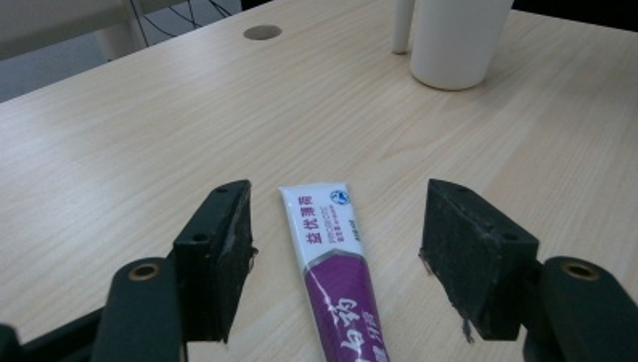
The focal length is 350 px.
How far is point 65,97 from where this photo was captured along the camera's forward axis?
13.31 inches

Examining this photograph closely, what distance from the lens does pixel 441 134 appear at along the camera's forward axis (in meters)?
0.275

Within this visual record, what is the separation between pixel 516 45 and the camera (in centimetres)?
38.5

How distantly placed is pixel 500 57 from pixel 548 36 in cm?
8.8

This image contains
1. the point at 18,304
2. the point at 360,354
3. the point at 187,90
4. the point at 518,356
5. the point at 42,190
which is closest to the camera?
the point at 360,354

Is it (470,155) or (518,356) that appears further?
(470,155)

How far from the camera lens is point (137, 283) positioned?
0.207ft

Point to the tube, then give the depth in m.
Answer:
(336,259), 0.173 m

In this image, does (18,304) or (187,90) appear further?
(187,90)

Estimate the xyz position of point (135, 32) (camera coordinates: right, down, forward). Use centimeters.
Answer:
(-78.5, -63.3, 146.3)

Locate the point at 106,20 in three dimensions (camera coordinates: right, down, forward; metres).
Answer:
(-0.840, -0.636, 1.348)

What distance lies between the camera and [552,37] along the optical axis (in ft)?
1.298

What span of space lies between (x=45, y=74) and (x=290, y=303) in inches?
85.99

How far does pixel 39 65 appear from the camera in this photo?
182.0cm

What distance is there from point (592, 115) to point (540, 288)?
29.6 centimetres

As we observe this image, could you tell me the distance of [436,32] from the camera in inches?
11.41

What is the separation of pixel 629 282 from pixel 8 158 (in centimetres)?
42.4

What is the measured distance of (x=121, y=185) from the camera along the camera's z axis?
0.801ft
